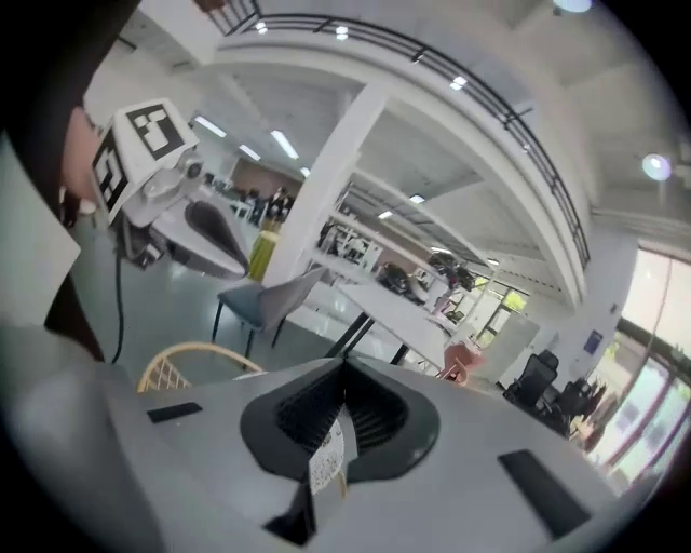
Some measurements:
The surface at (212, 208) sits 13.6cm from the camera.
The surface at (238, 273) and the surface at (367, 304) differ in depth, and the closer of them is the surface at (238, 273).
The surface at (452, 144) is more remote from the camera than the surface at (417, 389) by 139.1cm.
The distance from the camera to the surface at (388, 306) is 99.6cm.
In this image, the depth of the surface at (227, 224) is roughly 14.4cm.
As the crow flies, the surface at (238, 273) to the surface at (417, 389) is 16.7cm.
